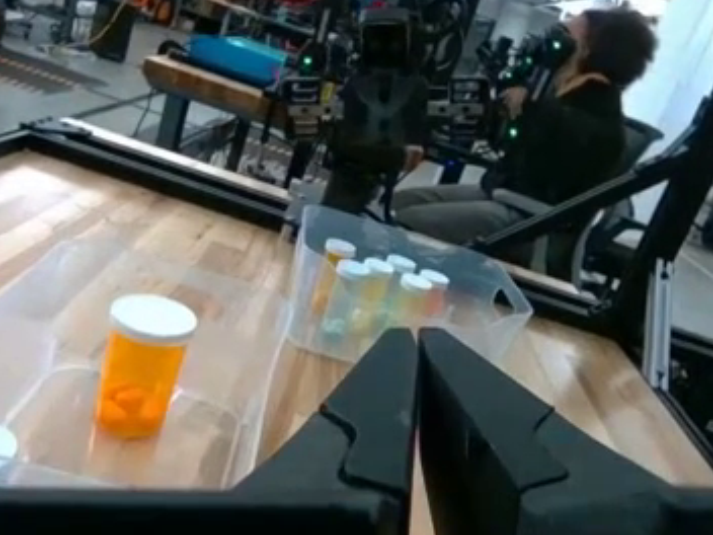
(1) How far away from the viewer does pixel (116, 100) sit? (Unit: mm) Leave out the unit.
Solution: 4470
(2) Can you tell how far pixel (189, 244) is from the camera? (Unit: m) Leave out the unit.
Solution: 0.640
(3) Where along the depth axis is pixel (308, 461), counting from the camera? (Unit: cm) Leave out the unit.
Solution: 6.4
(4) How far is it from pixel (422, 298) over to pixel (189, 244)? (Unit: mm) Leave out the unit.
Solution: 242
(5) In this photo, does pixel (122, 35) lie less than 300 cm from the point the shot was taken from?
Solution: No
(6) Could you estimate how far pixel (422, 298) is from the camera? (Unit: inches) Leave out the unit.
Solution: 21.5
